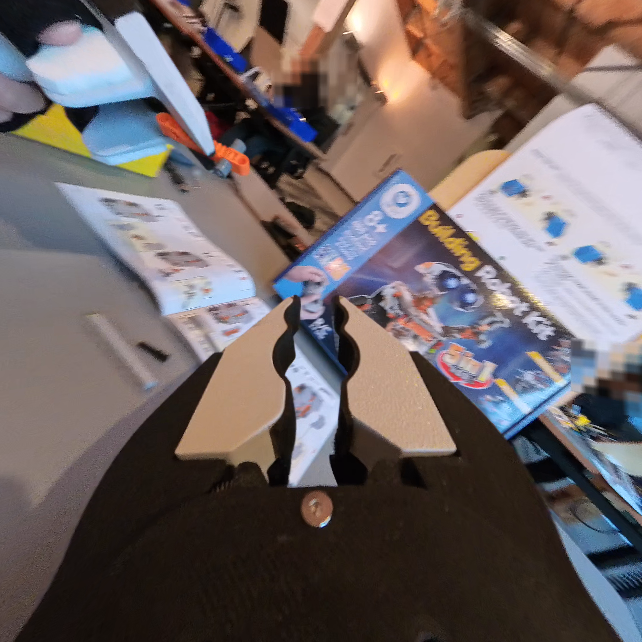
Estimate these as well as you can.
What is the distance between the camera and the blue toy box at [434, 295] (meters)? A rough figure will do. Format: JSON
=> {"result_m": 0.32}
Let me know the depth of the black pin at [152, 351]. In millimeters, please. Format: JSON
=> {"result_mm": 212}
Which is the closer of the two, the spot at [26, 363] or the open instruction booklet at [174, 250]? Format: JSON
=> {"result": "spot at [26, 363]"}
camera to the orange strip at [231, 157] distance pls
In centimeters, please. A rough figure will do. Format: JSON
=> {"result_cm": 15}
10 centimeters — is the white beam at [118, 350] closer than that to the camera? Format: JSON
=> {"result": false}
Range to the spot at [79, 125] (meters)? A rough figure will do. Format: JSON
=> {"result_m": 0.17}
